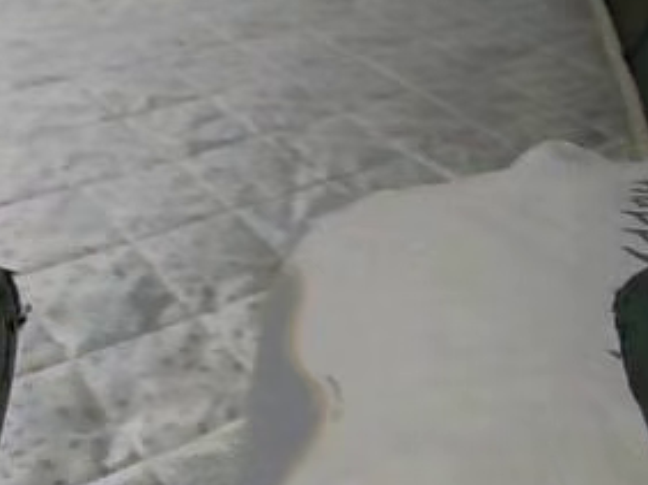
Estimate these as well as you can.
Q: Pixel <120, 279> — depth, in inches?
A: About 26.9 in
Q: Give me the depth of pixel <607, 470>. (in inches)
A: About 12.9 in
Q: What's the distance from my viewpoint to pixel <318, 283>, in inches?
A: About 20.6 in
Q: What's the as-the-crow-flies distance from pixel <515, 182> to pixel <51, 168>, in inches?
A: About 16.7 in
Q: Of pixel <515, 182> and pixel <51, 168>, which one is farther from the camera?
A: Pixel <51, 168>
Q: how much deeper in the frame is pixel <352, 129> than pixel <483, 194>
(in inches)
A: About 13.6 in
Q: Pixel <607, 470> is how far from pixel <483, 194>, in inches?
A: About 9.3 in
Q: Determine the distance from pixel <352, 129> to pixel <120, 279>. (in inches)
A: About 11.7 in
